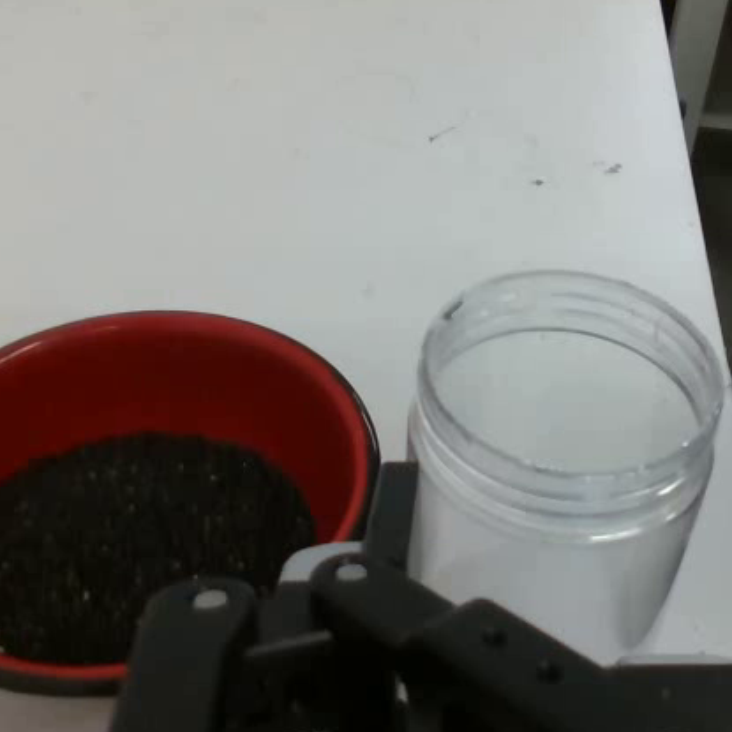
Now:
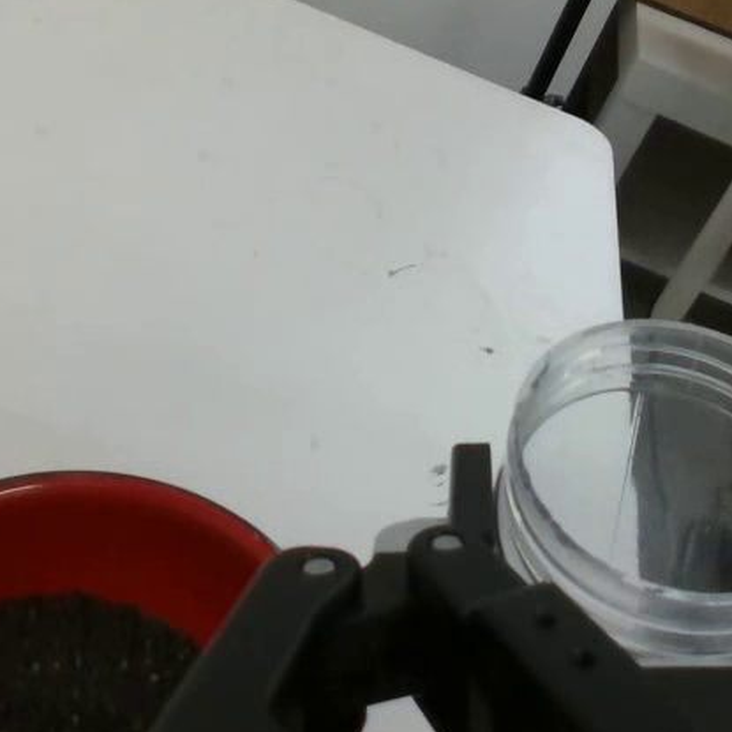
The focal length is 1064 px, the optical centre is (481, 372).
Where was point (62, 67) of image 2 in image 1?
[104, 42]
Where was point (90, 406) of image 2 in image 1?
[154, 298]
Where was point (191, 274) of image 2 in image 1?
[236, 178]
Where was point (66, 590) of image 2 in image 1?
[132, 429]
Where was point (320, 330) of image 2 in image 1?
[365, 199]
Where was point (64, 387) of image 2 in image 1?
[129, 287]
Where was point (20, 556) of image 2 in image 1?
[78, 400]
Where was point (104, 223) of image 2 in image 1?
[153, 154]
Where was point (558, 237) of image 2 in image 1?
[604, 73]
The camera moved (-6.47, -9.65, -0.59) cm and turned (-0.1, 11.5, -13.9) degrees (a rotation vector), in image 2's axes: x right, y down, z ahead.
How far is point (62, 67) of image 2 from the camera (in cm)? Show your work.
Same point in image 1: (104, 42)
Lens distortion: small
Without the rotation = (104, 42) rotated by (0.1, -11.5, 13.9) degrees = (-53, -105)
Shift in y = -105 - 67 = -172 px
Pixels from centre = -105 - 372 = -477 px
Depth = (focal length * move down - pixels from centre * move ahead) / shift = (1064 * (-9.65) - (-477) * (-0.59)) / (-172) = (-10267.6 - 281.43) / (-172) = -10549.03 / (-172) = 61.3 cm
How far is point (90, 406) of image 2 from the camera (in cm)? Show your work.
Same point in image 1: (154, 298)
Lens distortion: small
Without the rotation = (154, 298) rotated by (0.1, -11.5, 13.9) degrees = (-65, 179)
Shift in y = 179 - 406 = -227 px
Pixels from centre = 179 - 372 = -193 px
Depth = (focal length * move down - pixels from centre * move ahead) / shift = (1064 * (-9.65) - (-193) * (-0.59)) / (-227) = (-10267.6 - 113.87) / (-227) = -10381.47 / (-227) = 45.7 cm
